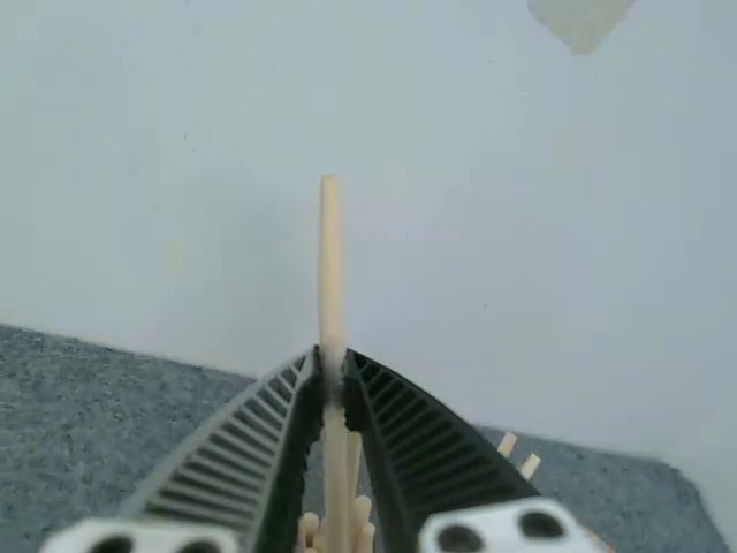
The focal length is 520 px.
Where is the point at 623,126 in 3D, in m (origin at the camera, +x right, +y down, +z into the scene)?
(0.173, -0.101, 0.351)

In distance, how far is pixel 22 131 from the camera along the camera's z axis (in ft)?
0.943

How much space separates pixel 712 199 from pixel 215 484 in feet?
1.441

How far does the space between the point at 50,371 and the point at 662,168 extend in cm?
46.1

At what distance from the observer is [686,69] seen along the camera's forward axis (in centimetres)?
33.2

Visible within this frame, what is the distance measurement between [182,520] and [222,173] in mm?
274

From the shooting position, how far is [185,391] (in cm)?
41.2

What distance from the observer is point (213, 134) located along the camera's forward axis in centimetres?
30.8

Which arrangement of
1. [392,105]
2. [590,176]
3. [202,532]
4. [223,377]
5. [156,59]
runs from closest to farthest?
1. [202,532]
2. [156,59]
3. [392,105]
4. [590,176]
5. [223,377]

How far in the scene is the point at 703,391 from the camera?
57.7 centimetres

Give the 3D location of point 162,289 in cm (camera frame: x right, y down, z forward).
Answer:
(-14.5, 0.9, 37.2)

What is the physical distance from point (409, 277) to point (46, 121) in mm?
258

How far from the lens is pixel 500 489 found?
0.083 metres

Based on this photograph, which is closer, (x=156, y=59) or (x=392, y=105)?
(x=156, y=59)

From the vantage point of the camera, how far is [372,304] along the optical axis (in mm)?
421

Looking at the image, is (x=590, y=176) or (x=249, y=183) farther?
(x=590, y=176)

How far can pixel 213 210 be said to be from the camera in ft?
1.115
